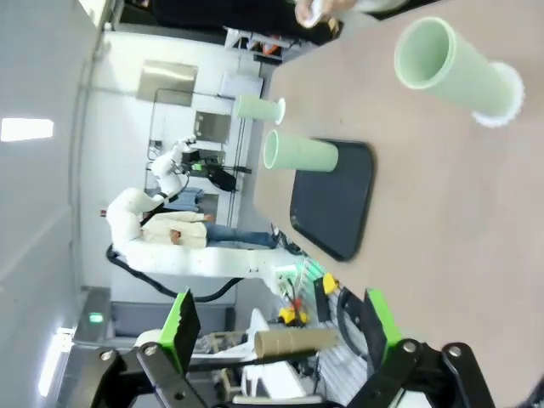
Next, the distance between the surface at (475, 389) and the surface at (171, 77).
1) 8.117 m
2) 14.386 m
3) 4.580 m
3)

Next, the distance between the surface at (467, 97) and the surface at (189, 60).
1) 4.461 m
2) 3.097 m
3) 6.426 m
1)

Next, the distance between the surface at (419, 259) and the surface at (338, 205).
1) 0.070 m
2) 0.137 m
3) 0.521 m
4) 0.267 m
4)

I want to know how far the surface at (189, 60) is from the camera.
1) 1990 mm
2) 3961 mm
2)

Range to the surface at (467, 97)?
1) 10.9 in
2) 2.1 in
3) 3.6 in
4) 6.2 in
1)

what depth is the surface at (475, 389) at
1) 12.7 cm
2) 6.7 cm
2)

